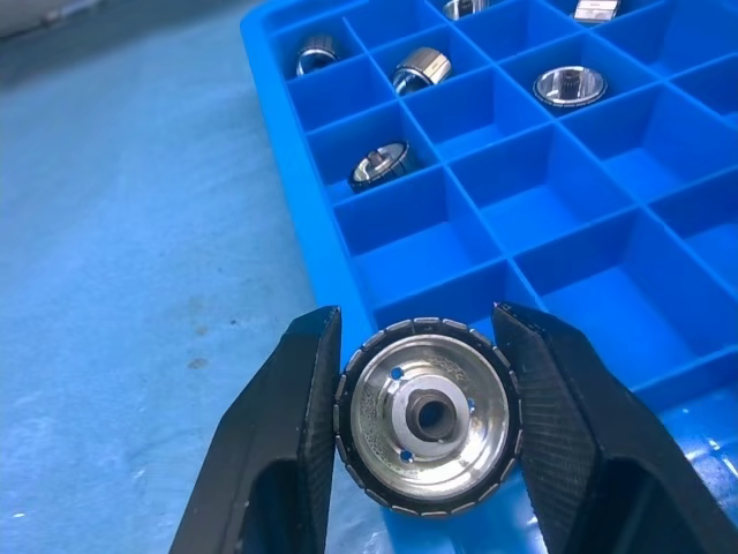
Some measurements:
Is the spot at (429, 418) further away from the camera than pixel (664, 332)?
no
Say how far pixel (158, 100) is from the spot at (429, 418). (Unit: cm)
39.9 centimetres
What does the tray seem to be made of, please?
The tray seems to be made of plastic.
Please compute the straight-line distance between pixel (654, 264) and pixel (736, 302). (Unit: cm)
3.3 centimetres
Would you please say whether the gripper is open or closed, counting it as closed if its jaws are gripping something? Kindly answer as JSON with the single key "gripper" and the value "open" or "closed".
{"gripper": "closed"}
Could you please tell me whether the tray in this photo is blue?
Yes, the tray is blue.
